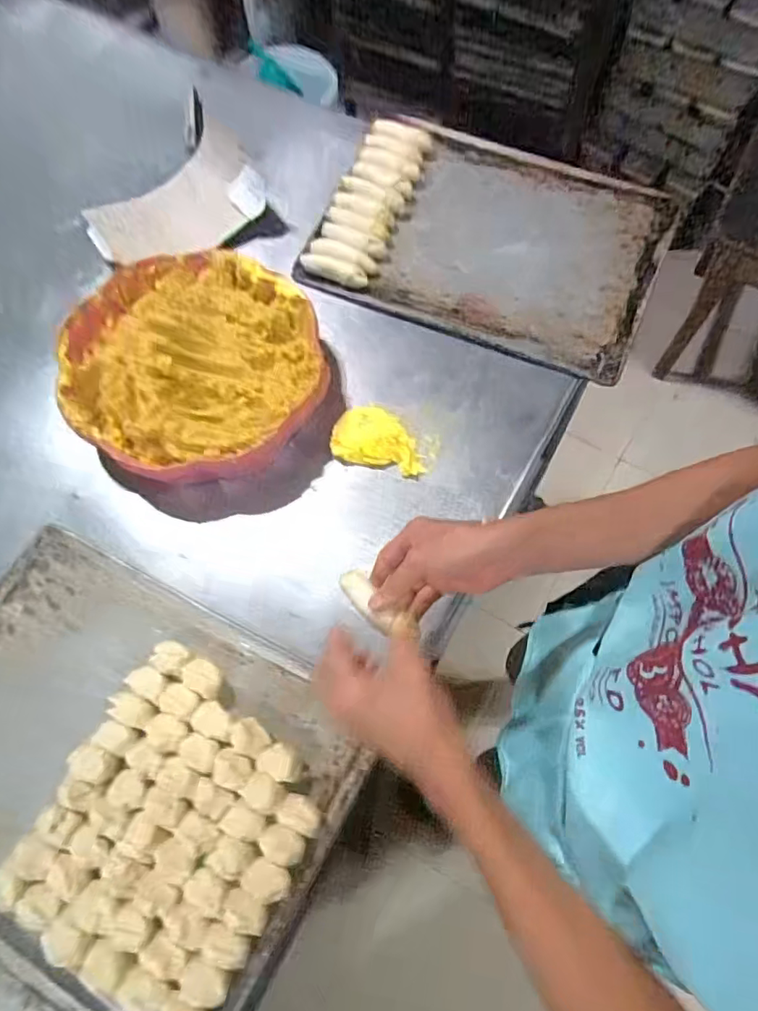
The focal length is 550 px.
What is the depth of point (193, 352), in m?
0.602
